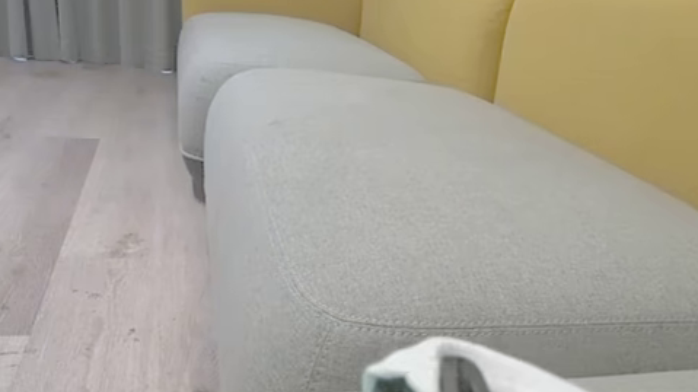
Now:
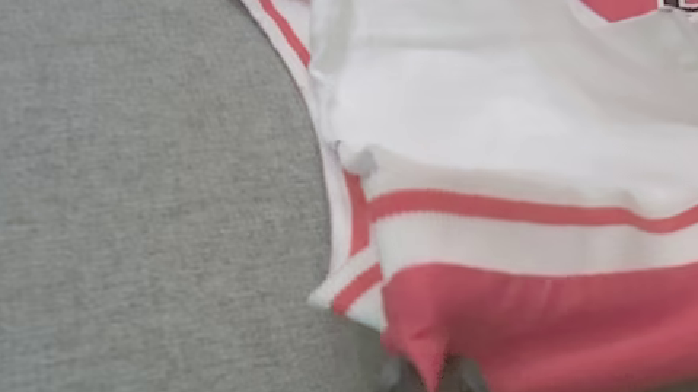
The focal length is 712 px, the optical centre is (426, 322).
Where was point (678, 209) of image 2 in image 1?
out of view
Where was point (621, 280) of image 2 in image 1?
out of view
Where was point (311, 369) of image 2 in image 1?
out of view
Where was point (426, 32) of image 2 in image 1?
out of view
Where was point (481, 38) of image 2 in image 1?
out of view
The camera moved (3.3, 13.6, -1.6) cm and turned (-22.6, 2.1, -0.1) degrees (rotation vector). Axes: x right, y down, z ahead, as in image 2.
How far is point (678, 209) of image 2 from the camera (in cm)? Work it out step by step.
In image 1: out of view, so can't triangulate
Depth ≈ 14.4 cm
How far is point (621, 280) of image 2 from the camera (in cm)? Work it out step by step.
In image 1: out of view, so can't triangulate
Depth ≈ 12.6 cm
